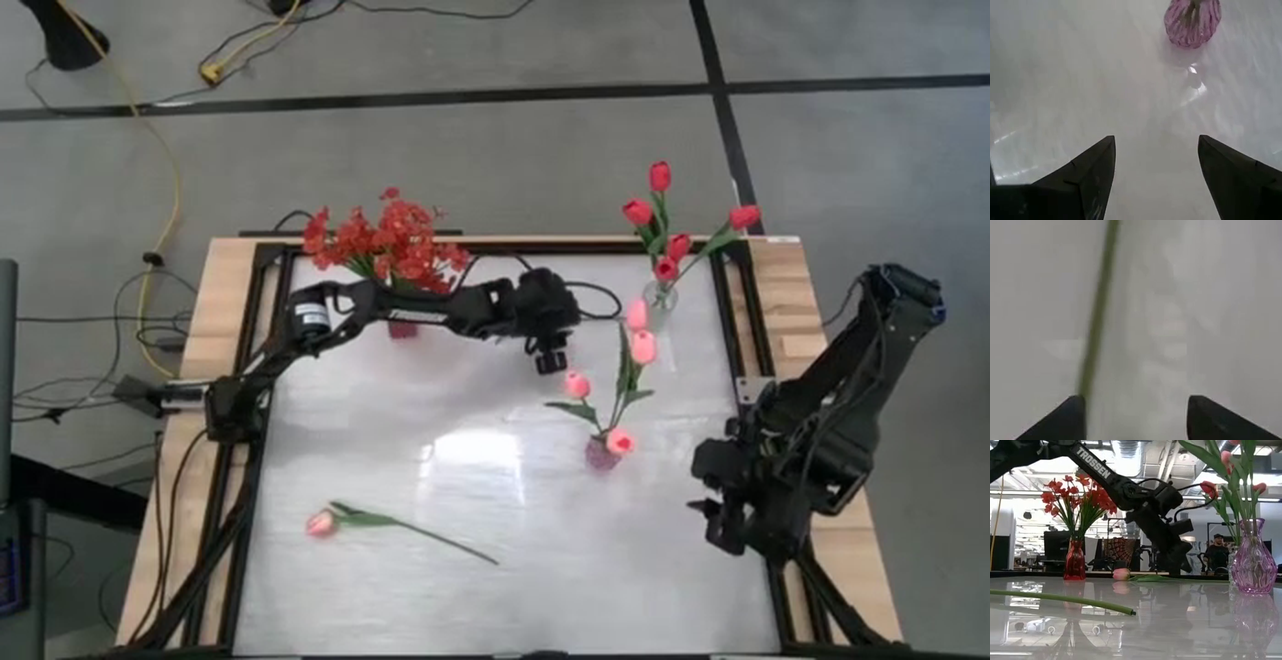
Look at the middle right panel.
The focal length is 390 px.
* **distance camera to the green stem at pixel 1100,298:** 0.162 meters.
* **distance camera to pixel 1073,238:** 0.177 meters.
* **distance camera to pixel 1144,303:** 0.157 meters.
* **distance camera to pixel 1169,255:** 0.164 meters.
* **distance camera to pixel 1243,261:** 0.157 meters.
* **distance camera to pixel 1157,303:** 0.156 meters.
